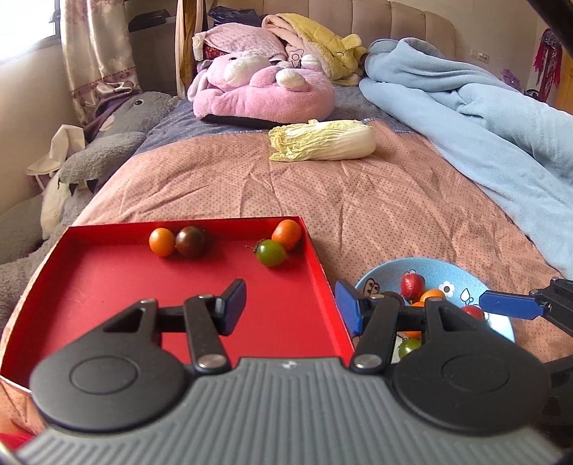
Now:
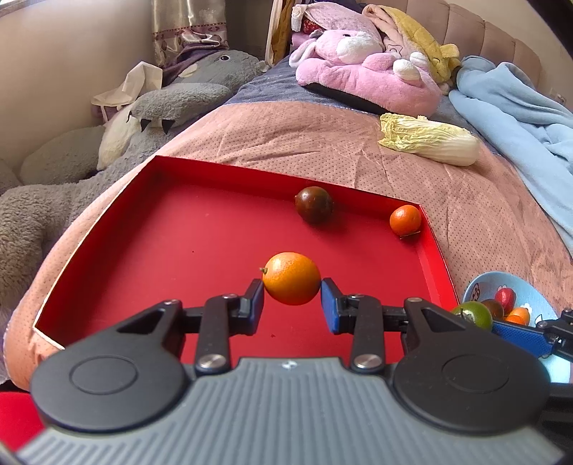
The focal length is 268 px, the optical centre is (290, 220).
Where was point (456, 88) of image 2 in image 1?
[365, 75]
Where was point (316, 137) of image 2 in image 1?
[207, 172]
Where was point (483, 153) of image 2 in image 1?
[387, 137]
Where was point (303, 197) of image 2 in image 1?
[180, 240]
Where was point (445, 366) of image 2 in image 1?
on the gripper
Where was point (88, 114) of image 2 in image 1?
[26, 185]
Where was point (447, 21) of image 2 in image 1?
[351, 10]
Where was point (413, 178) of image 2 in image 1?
[303, 186]
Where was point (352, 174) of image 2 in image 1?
[238, 200]
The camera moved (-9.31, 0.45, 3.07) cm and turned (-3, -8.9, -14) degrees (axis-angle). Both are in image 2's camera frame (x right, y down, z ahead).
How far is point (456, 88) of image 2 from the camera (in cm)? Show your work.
In image 1: (365, 75)
Lens distortion: too large to triangulate
Estimated depth: about 100.2 cm
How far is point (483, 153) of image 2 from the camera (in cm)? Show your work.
In image 1: (387, 137)
Lens distortion: too large to triangulate
Estimated depth: about 47.5 cm
